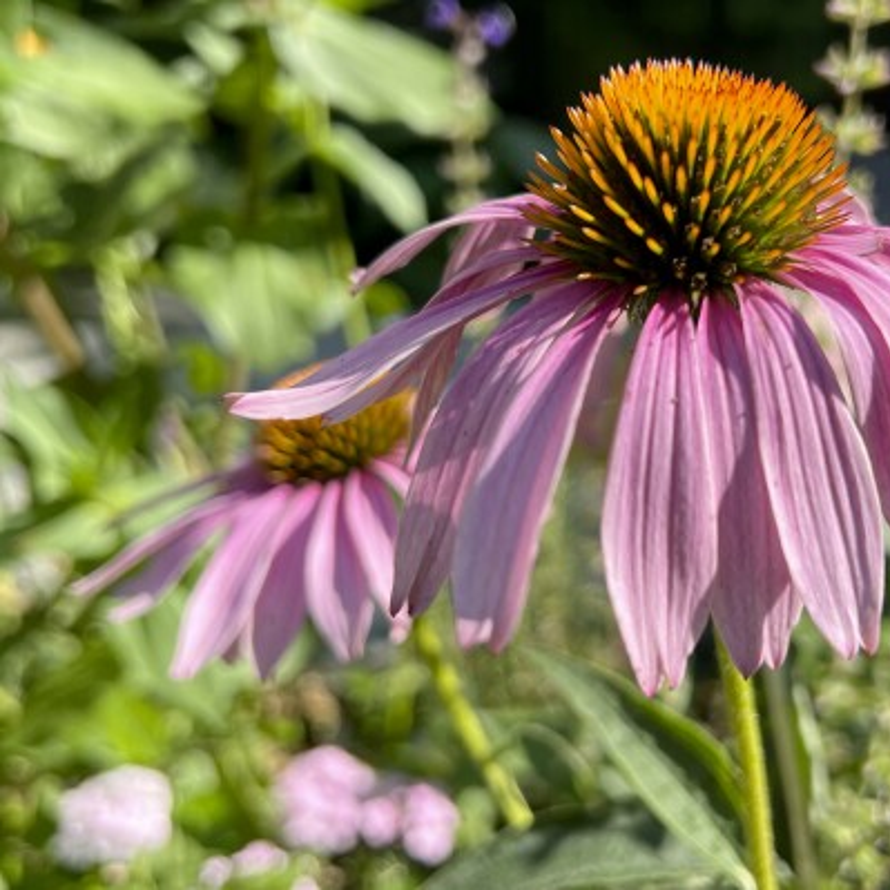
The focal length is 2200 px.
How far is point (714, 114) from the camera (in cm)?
24.5
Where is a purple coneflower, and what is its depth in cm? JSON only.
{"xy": [703, 382], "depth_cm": 22.1}
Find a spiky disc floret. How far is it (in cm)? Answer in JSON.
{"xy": [688, 179], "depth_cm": 24.4}
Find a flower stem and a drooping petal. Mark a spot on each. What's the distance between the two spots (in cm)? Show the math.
Flower stem: at (469, 726), depth ≈ 30.6 cm
Drooping petal: at (661, 500), depth ≈ 21.4 cm
Gap in the image plane ≈ 4.3 cm
Depth gap = 30.6 - 21.4 = 9.2 cm
Straight-line distance = √(gap in the image plane² + depth gap²) = √(4.3² + 9.2²) = 10.2 cm
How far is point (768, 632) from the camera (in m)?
0.22
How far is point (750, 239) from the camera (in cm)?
24.0
